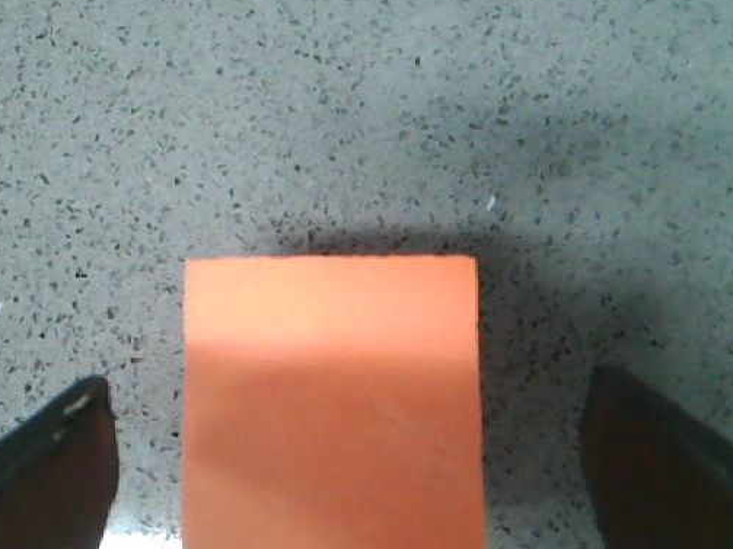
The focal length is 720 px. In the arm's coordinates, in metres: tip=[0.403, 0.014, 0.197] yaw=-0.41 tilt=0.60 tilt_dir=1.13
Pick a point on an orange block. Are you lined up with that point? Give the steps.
Orange block: at (334, 417)
Spot straight below the gripper: (363, 423)
Offset right in the picture ≈ -0.006 m
Offset up in the picture ≈ 0.002 m
Picture right, in the arm's axes = (cos(yaw), sin(yaw)) = (cos(-0.41), sin(-0.41)) = (0.917, -0.399)
Picture up, in the arm's axes = (-sin(yaw), cos(yaw)) = (0.399, 0.917)
Move = offset right · picture right + offset up · picture up = -0.006 · (0.917, -0.399) + 0.002 · (0.399, 0.917) = (-0.005, 0.004) m
New position = tip + move = (0.403, 0.014) + (-0.005, 0.004) = (0.398, 0.018) m
Length of the move = √((-0.005)² + 0.004²) = 0.006 m
Lined up (within 0.02 m)? 0.006 < 0.02, so yes
